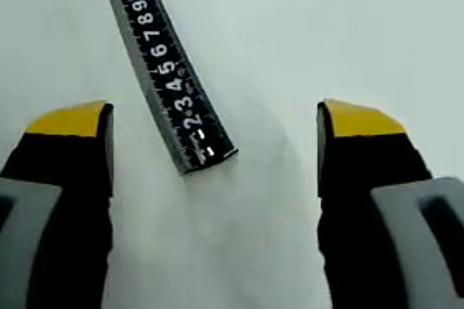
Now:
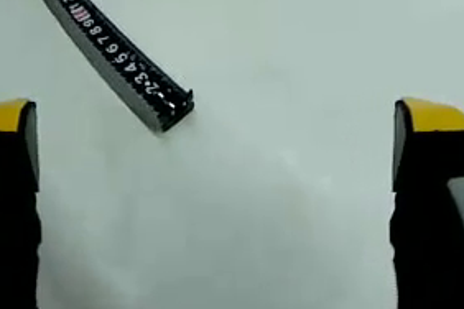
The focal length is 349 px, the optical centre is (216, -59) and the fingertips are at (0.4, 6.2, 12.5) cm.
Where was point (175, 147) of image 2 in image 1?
[197, 191]
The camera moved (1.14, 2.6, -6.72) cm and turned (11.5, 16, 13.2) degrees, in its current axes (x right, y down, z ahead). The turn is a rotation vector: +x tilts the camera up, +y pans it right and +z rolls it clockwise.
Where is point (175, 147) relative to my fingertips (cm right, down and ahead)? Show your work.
Same point in image 1: (197, 191)
Lens distortion: too large to triangulate
Depth by eye ≈ 16.8 cm
Right of the camera ≈ -2.3 cm
Down from the camera ≈ 11.4 cm
From the fingertips = (right, down, depth) − fingertips = (-2.3, 11.4, 16.8) − (0.4, 6.2, 12.5) = (-2.7, 5.2, 4.3) cm
Between the fingers? no
